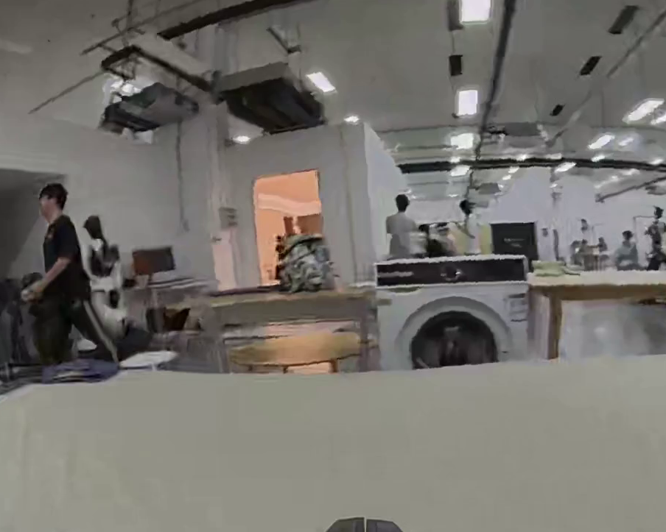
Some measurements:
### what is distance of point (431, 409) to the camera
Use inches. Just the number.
30.8

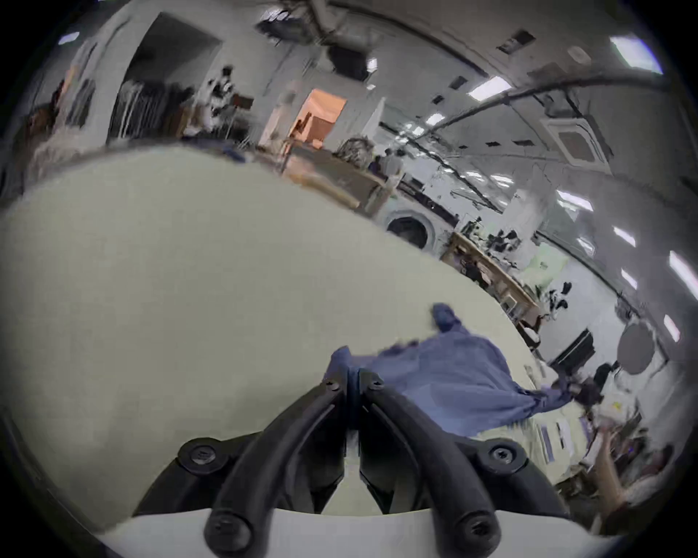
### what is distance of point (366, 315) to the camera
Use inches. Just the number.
14.7

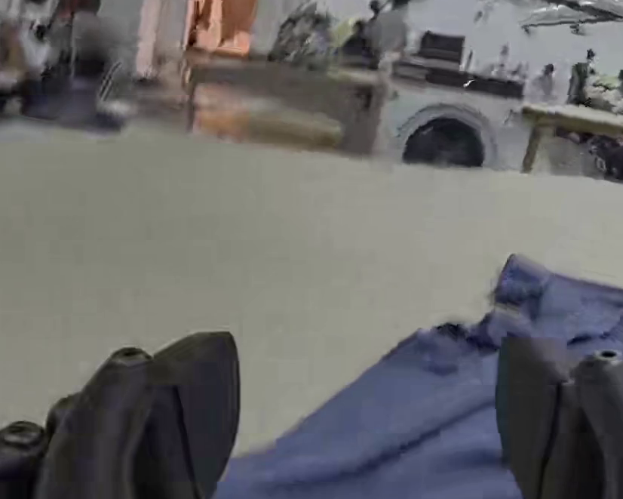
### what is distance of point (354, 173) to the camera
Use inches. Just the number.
41.1

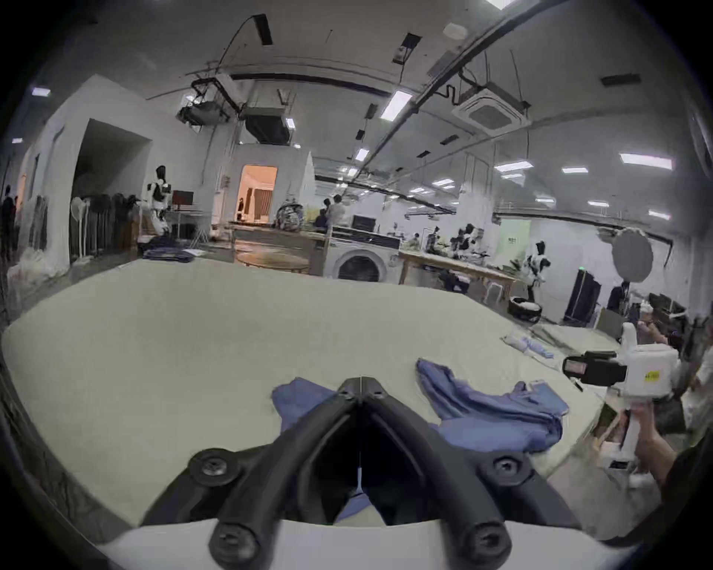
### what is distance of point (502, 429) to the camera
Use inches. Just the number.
11.0

